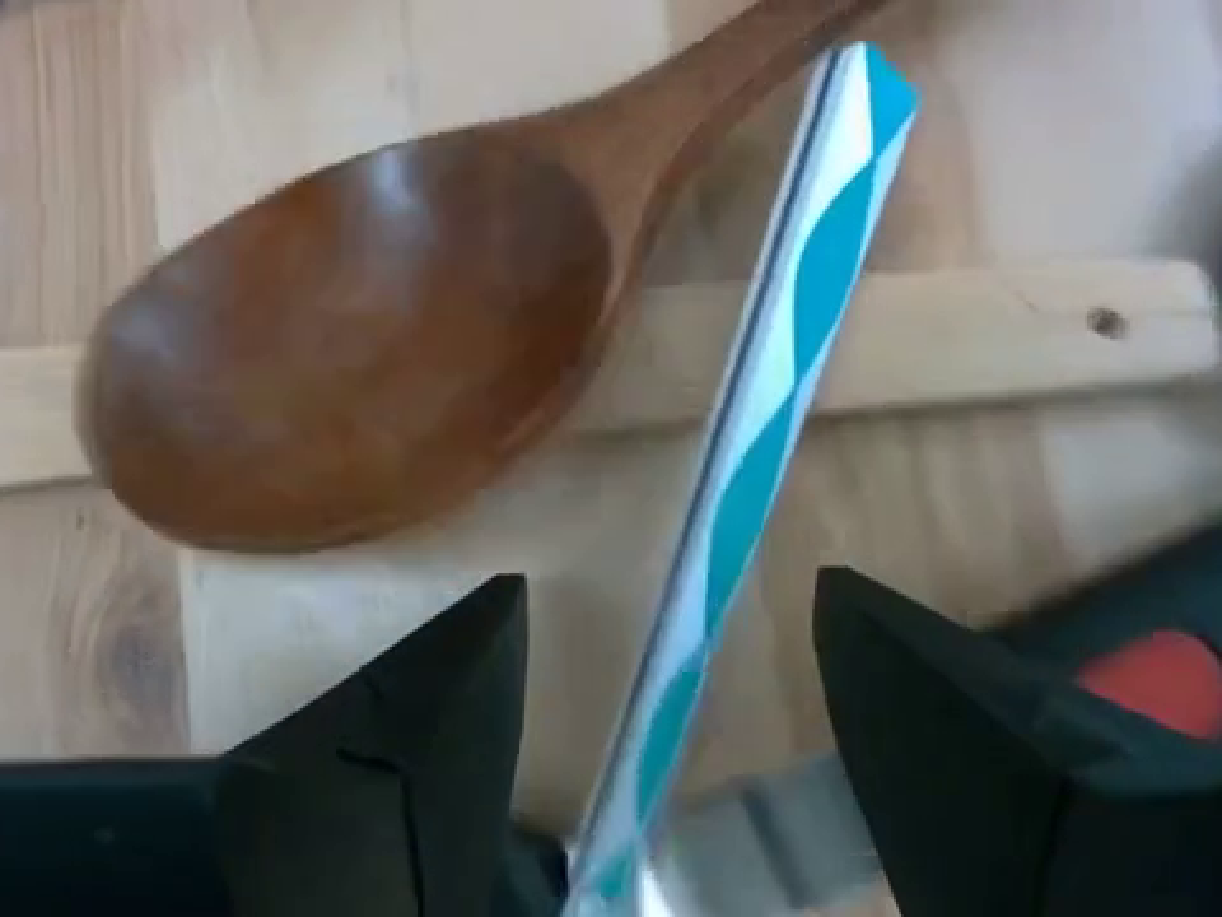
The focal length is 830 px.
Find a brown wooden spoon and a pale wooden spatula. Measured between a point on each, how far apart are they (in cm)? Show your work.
Brown wooden spoon: pixel (350, 332), depth: about 10.2 cm
Pale wooden spatula: pixel (1009, 332), depth: about 12.2 cm
Offset across the image: about 9.2 cm
Depth offset = 12.2 - 10.2 = 2.0 cm
Distance = sqrt(offset across the image^2 + depth offset^2) = sqrt(9.2^2 + 2.0^2) = 9.4 cm
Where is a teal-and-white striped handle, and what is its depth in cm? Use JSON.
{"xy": [767, 436], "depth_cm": 10.3}
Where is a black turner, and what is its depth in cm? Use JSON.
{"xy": [1213, 612], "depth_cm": 9.8}
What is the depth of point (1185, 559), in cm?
10.4
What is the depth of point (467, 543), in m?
0.121
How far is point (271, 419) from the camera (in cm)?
10.2
